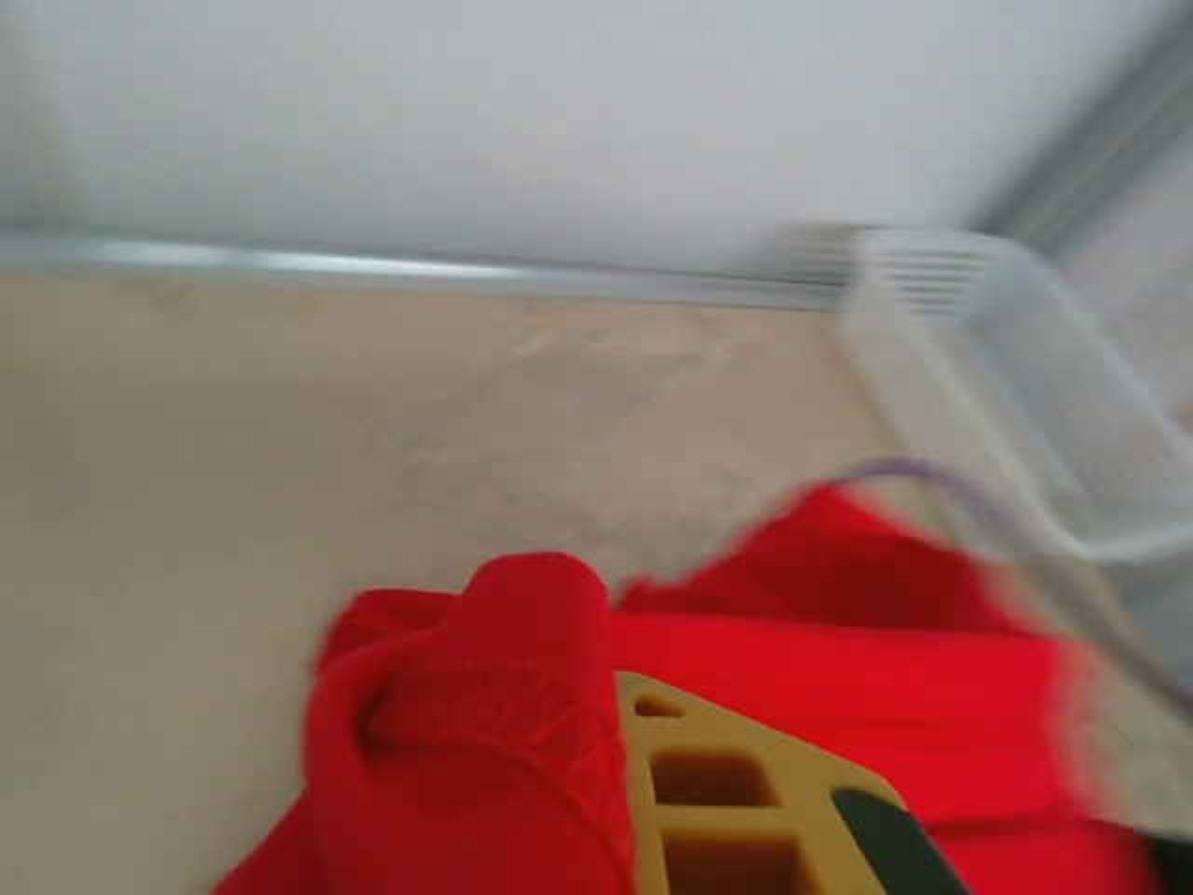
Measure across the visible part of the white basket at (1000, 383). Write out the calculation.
Real size ≈ 36.0 cm
Edges: (877, 232), (1142, 559)
Size in pixels = √((1142 - 877)² + (559 - 232)²) = 421 px
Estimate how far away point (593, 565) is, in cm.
50.8
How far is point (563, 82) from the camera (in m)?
0.581
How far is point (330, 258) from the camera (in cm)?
59.6
